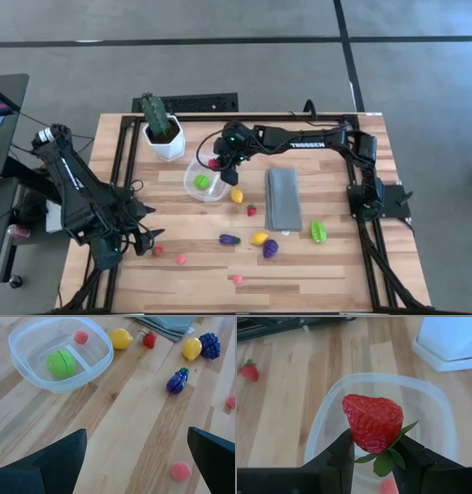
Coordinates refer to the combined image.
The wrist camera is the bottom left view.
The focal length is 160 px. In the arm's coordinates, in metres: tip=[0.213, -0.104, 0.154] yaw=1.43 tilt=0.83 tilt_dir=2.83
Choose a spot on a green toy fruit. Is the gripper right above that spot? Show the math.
Green toy fruit: pixel (60, 363)
Going straight down, the gripper lands at: (109, 465)
Offset right in the image ≈ -0.099 m
Offset up in the image ≈ 0.165 m
Image right, in the arm's axes = (cos(yaw), sin(yaw)) = (cos(1.43), sin(1.43)) = (0.140, 0.990)
Image up, in the arm's axes = (-sin(yaw), cos(yaw)) = (-0.990, 0.140)
Move = offset right × image right + offset up × image up = -0.099 × (0.140, 0.990) + 0.165 × (-0.990, 0.140) = (-0.177, -0.075) m
Target = tip + move = (0.213, -0.104) + (-0.177, -0.075) = (0.036, -0.179) m
Length of the move = √((-0.177)² + (-0.075)²) = 0.192 m
Lined up (within 0.02 m)? 0.192 ≥ 0.02, so no
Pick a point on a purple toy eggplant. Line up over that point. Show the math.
Purple toy eggplant: pixel (177, 381)
Going straight down, the gripper lands at: (109, 465)
Offset right in the image ≈ 0.126 m
Offset up in the image ≈ 0.156 m
Image right, in the arm's axes = (cos(yaw), sin(yaw)) = (cos(1.43), sin(1.43)) = (0.140, 0.990)
Image up, in the arm's axes = (-sin(yaw), cos(yaw)) = (-0.990, 0.140)
Move = offset right × image right + offset up × image up = 0.126 × (0.140, 0.990) + 0.156 × (-0.990, 0.140) = (-0.137, 0.147) m
Target = tip + move = (0.213, -0.104) + (-0.137, 0.147) = (0.076, 0.043) m
Length of the move = √((-0.137)² + 0.147²) = 0.201 m
Lined up already (within 0.02 m)? 0.201 ≥ 0.02, so no
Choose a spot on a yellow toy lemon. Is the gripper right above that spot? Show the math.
Yellow toy lemon: pixel (192, 347)
Going straight down, the gripper lands at: (109, 465)
Offset right in the image ≈ 0.177 m
Offset up in the image ≈ 0.254 m
Image right, in the arm's axes = (cos(yaw), sin(yaw)) = (cos(1.43), sin(1.43)) = (0.140, 0.990)
Image up, in the arm's axes = (-sin(yaw), cos(yaw)) = (-0.990, 0.140)
Move = offset right × image right + offset up × image up = 0.177 × (0.140, 0.990) + 0.254 × (-0.990, 0.140) = (-0.227, 0.211) m
Target = tip + move = (0.213, -0.104) + (-0.227, 0.211) = (-0.014, 0.107) m
Length of the move = √((-0.227)² + 0.211²) = 0.310 m
Lined up (within 0.02 m)? 0.310 ≥ 0.02, so no
